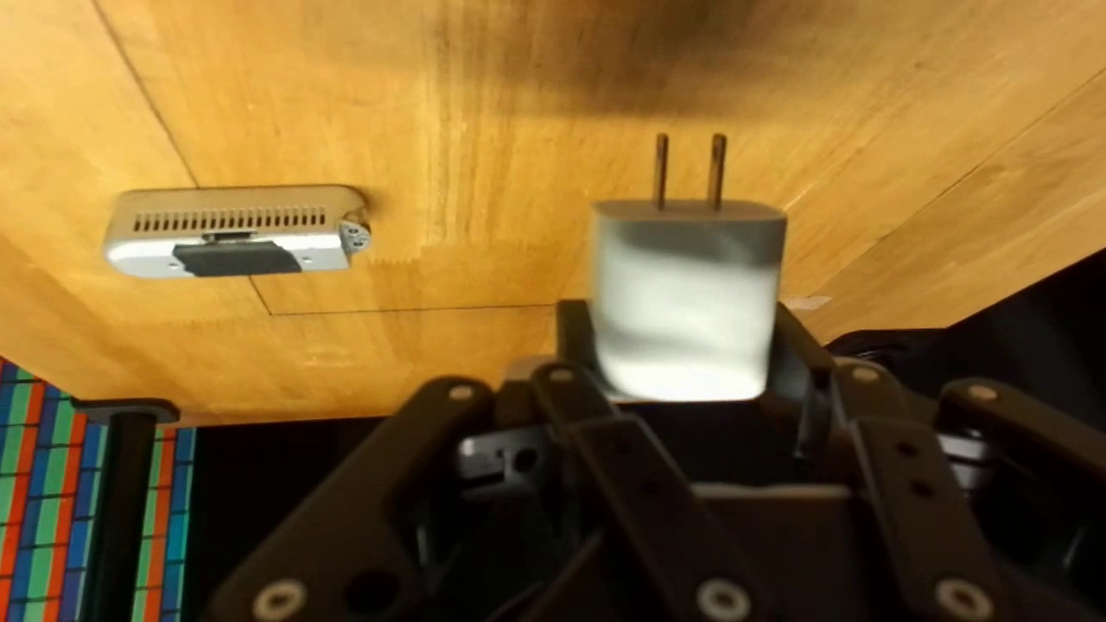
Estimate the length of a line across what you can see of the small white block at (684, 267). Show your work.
Real size ≈ 4.2 cm
Edge pixels: (593, 264), (780, 272)
Apparent size = √((780 - 593)² + (272 - 264)²) = 187 px
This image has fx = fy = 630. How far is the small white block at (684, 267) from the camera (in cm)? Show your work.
Depth = focal length × real size / apparent size = 630 × 4.2 / 187 = 14.1 cm
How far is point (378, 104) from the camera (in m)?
0.198
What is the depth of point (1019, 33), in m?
0.197
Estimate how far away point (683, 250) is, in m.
0.137
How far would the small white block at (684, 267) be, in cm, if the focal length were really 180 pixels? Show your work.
Depth = focal length × real size / apparent size = 180 × 4.2 / 187 = 4.0 cm
